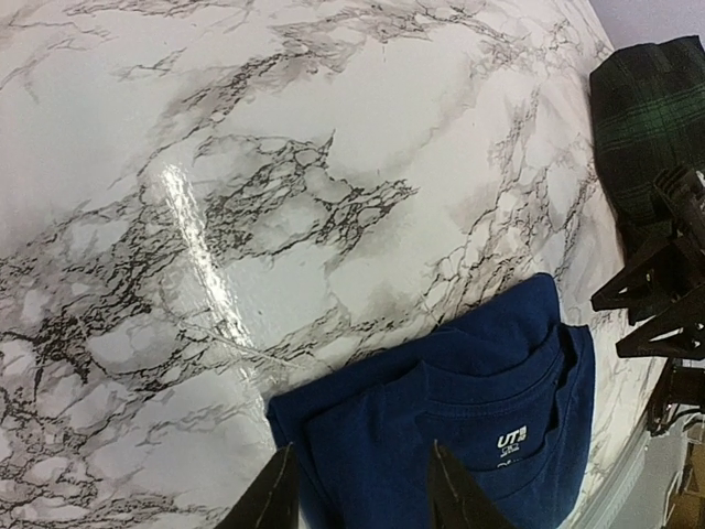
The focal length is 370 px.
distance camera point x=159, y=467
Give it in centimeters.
13.3
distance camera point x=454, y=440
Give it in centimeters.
18.5
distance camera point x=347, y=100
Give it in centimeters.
19.0
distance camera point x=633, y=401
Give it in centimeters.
36.5
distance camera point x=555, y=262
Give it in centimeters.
27.4
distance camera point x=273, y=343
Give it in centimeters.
16.4
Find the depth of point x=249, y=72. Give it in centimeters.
16.4
